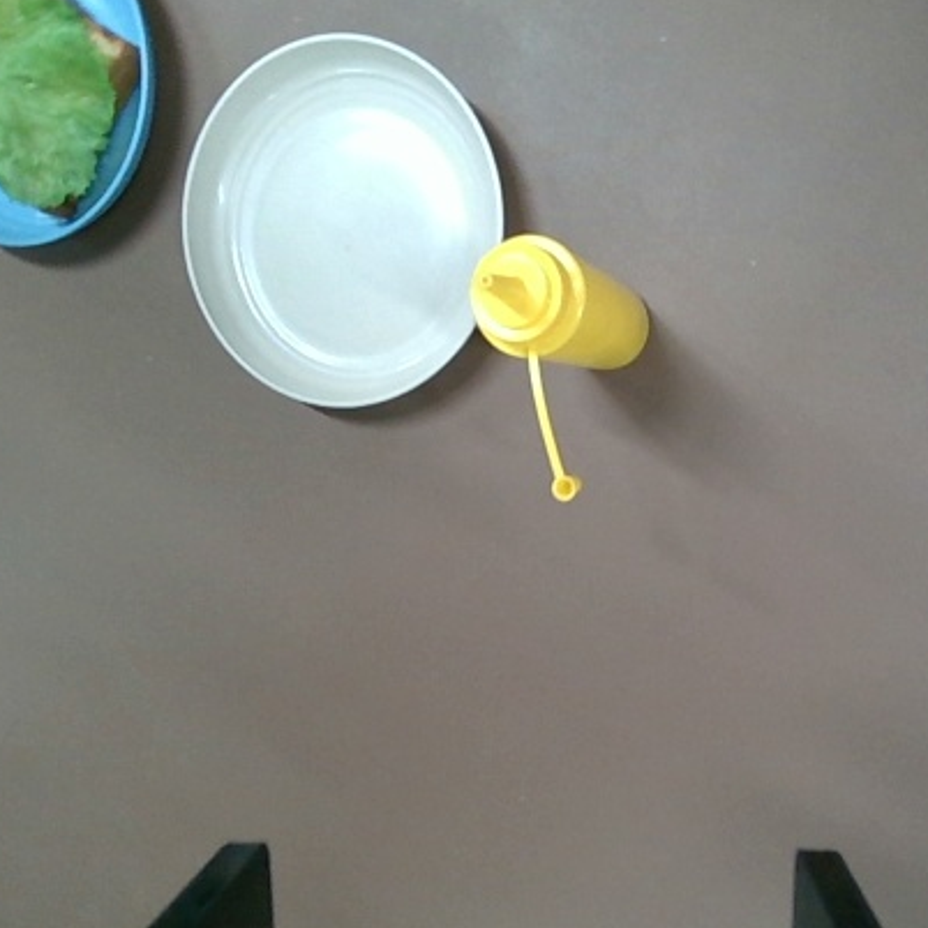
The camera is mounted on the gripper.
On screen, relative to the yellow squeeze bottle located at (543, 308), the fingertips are lower.
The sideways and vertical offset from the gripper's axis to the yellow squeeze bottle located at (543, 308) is 0.01m left and 0.13m up.
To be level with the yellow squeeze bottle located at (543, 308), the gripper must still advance 0.20m.
